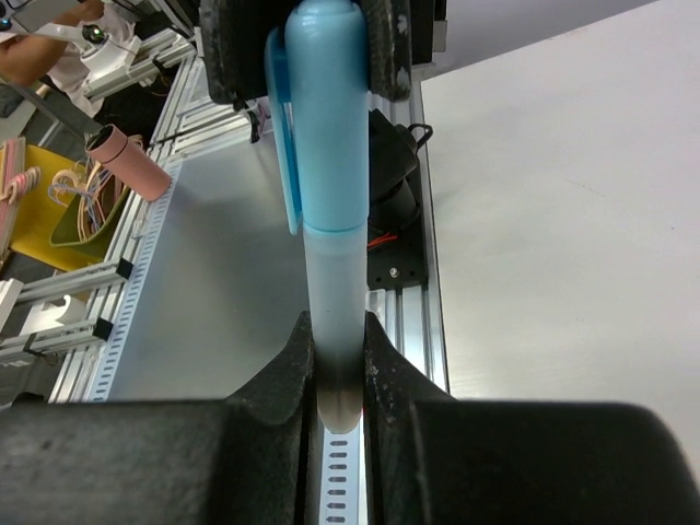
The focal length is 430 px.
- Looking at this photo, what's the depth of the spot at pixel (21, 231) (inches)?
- I'd estimate 52.7 in.
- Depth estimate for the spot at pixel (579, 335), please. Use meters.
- Roughly 0.384 m.
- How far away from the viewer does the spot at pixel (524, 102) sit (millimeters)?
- The depth is 550 mm.
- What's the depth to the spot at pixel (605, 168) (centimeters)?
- It's about 45.6 cm away.
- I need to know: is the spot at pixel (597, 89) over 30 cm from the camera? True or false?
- True
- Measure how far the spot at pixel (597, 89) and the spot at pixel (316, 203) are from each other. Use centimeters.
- That's roughly 56.6 cm.
